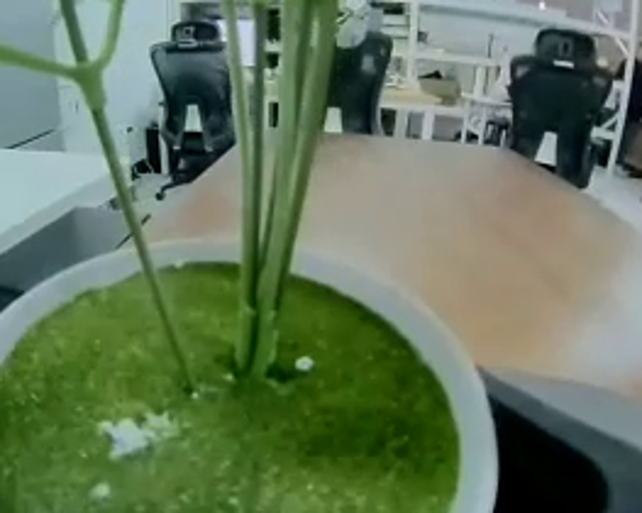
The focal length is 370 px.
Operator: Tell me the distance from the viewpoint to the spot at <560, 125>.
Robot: 5.7 feet
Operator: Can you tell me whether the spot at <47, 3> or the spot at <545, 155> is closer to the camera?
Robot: The spot at <47, 3>
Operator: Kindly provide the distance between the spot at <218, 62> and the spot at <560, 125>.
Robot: 6.0 feet
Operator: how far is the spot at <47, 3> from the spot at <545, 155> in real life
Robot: 7.5 feet
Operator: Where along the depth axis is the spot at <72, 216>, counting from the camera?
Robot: 1.1 feet
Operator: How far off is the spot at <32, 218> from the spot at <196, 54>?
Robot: 5.9 feet
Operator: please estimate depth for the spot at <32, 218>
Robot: 0.9 feet
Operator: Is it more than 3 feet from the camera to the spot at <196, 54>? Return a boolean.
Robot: True
